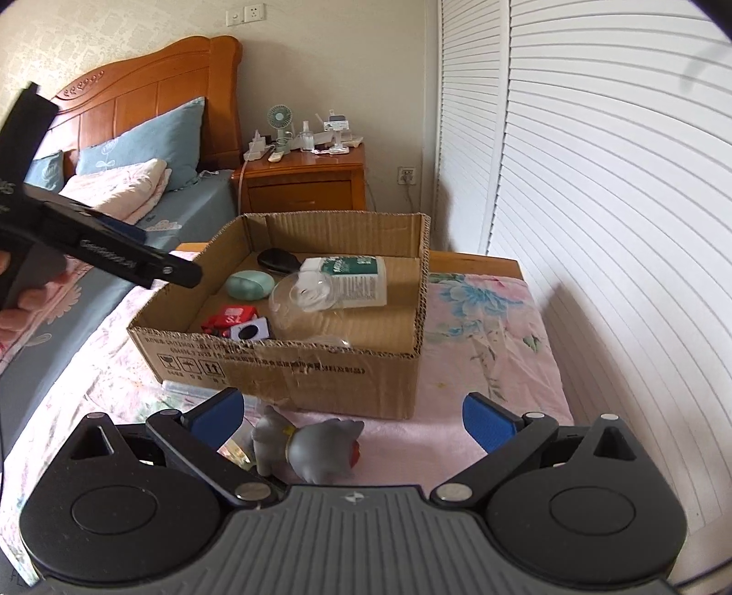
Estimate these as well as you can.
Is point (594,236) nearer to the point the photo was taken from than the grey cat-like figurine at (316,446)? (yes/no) no
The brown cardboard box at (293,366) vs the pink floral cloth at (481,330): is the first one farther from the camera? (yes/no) no
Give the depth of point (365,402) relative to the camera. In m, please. It's roughly 0.251 meters from the lens.
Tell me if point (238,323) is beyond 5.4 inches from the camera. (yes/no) yes
